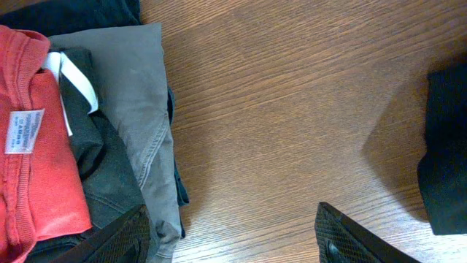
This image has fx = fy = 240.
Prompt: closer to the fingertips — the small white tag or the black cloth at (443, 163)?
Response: small white tag

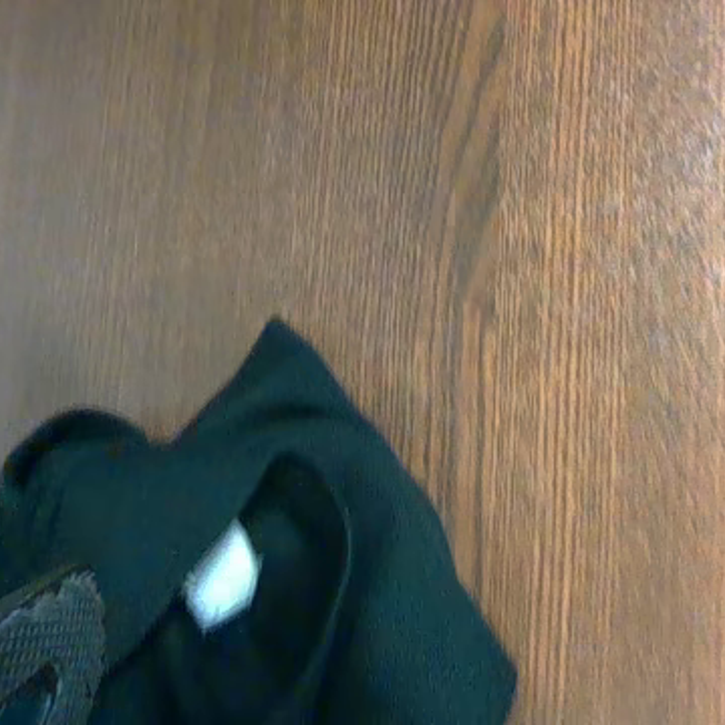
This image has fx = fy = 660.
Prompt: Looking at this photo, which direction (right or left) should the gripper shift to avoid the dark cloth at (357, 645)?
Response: right

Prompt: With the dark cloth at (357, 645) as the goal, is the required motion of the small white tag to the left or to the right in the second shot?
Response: right

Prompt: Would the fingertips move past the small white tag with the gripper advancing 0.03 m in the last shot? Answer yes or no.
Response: no

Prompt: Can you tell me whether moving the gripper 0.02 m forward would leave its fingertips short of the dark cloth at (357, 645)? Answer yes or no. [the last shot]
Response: yes

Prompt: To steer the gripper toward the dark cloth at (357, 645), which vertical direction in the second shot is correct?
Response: down

